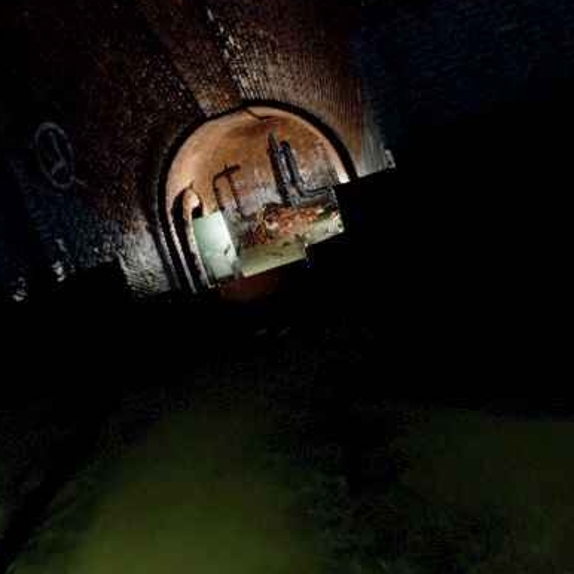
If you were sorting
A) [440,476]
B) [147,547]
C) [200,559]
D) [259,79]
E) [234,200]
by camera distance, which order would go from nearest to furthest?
[440,476] → [200,559] → [147,547] → [259,79] → [234,200]

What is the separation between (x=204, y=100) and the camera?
905cm

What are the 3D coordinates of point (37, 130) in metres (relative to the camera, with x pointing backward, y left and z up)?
(-6.19, 3.46, 2.21)

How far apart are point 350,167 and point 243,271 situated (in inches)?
250

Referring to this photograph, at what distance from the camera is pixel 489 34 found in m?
4.84

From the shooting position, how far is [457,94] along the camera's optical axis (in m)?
5.04

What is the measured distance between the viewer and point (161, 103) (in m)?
8.60

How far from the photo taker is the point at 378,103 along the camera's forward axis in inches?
197

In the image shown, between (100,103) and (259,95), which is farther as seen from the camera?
(259,95)

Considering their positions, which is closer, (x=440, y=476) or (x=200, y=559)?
(x=440, y=476)

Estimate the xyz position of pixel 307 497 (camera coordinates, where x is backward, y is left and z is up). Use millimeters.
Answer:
(-2161, -76, -856)

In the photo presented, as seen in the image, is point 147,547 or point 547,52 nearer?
point 147,547

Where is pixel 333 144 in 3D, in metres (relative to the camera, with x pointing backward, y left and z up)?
(-9.91, -0.99, 3.12)

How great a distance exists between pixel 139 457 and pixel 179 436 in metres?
0.25

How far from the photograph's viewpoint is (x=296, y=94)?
359 inches

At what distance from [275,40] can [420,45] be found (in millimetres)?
3456

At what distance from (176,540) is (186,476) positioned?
0.40 meters

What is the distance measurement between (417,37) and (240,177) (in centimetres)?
1412

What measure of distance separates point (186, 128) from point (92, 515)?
8.66m

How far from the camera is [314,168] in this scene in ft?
64.7

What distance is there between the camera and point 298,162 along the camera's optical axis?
19536 mm

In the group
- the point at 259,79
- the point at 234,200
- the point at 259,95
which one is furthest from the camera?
the point at 234,200

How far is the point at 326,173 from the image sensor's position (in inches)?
781
